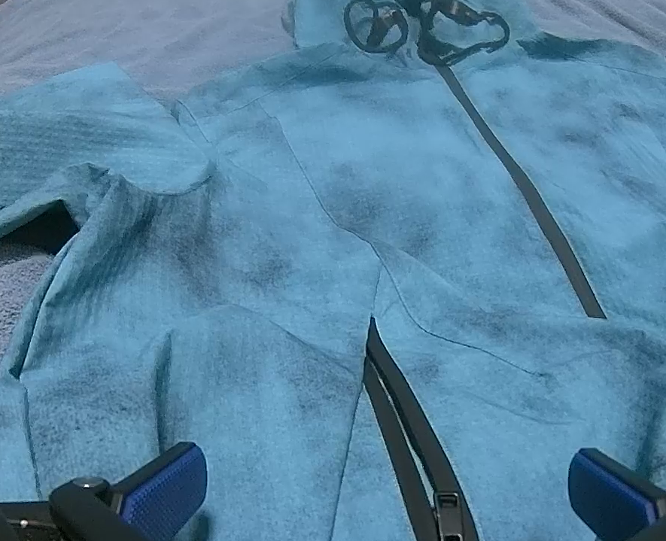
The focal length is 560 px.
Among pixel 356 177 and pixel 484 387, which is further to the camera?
pixel 356 177

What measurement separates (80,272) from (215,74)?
44.6 cm

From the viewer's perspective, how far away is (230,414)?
0.726 feet

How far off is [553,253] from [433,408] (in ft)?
0.690

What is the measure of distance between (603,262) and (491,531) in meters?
0.260

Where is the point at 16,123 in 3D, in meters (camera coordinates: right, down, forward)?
(-0.222, -0.106, 0.344)

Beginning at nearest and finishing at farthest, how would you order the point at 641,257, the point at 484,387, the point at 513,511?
the point at 513,511 < the point at 484,387 < the point at 641,257

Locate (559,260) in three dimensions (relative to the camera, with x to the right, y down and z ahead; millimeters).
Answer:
(166, -9, 394)

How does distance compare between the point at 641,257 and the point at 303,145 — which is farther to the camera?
the point at 303,145

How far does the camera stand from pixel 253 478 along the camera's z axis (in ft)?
0.651

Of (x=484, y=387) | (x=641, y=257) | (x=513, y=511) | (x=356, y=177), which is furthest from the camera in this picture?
(x=356, y=177)

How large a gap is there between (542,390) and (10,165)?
35.8 centimetres

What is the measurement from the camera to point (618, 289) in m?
0.369

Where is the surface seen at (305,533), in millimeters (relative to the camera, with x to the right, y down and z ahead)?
(-11, 92, 185)

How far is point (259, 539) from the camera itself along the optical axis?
0.182 metres

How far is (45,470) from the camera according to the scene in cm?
15.0

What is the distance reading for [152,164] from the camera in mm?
379

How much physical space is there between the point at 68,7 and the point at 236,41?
1.626ft

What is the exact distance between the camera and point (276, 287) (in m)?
0.344

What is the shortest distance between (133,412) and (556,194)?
1.230 ft

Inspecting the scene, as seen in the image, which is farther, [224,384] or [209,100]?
[209,100]

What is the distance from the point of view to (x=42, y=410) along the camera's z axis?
166 millimetres

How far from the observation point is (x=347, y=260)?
370mm
